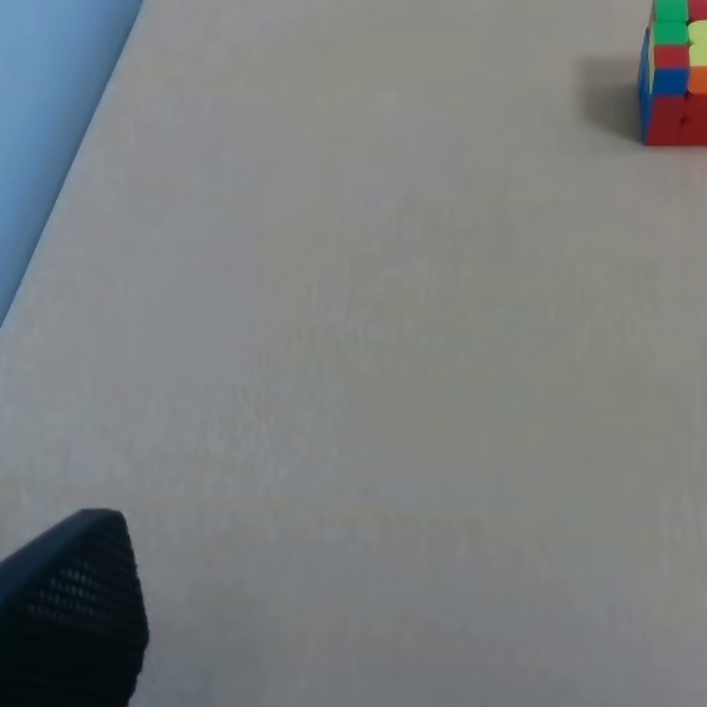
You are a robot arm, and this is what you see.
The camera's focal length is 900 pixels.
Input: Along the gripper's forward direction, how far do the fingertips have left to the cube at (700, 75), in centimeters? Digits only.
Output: 37.9
